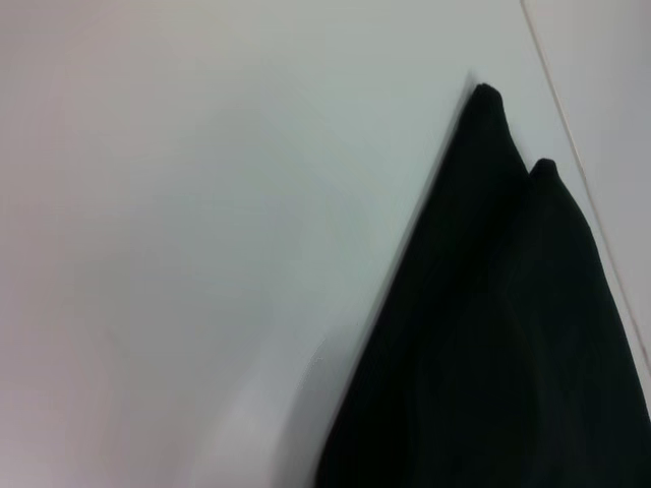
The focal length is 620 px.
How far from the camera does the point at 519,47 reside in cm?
30.4

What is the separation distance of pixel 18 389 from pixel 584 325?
0.27 m

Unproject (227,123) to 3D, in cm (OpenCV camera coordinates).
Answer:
(-2.4, -3.2, 16.2)

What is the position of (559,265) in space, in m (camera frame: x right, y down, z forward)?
(0.110, 0.008, 0.285)

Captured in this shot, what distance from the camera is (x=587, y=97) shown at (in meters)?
0.38

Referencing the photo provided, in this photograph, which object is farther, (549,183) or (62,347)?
(549,183)

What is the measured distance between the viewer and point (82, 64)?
0.13 meters

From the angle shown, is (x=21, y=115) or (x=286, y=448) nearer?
(x=21, y=115)

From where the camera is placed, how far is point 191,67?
15.3 centimetres

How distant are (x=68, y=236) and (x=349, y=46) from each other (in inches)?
4.53

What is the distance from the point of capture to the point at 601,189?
1.308 feet

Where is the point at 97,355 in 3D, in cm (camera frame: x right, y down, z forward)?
(-4.7, 2.3, 13.2)

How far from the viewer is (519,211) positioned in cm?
26.2

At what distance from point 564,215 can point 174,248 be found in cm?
19.8

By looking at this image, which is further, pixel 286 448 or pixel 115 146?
pixel 286 448

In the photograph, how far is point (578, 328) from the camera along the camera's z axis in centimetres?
30.9

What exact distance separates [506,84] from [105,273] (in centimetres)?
22.3

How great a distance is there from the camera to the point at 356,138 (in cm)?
20.4

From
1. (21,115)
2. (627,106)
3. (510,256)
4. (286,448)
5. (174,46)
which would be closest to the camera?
(21,115)

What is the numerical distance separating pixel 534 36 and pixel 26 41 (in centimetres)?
26.5

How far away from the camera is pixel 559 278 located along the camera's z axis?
28.6 cm

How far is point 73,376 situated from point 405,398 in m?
0.11

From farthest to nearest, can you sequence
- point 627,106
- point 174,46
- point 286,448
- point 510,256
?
1. point 627,106
2. point 510,256
3. point 286,448
4. point 174,46
